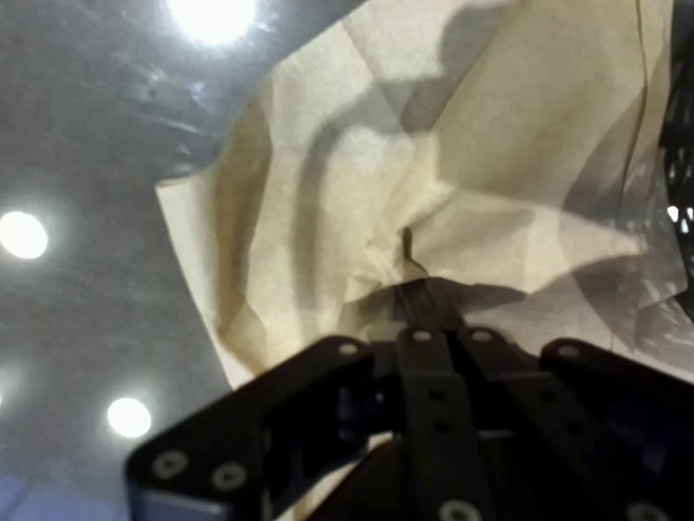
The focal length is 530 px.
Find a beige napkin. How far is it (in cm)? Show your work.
Position in the image: (439, 153)
Opposite edges: (162, 206), (653, 159)
Apparent span = sqrt((653 - 162)^2 + (206 - 159)^2) = 493 px
True span: about 14.6 cm
Distance = focal length * true span / apparent span = 530 * 14.6 / 493 = 15.7 cm
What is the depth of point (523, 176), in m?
0.15
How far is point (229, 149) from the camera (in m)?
0.16
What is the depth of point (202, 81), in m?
0.16
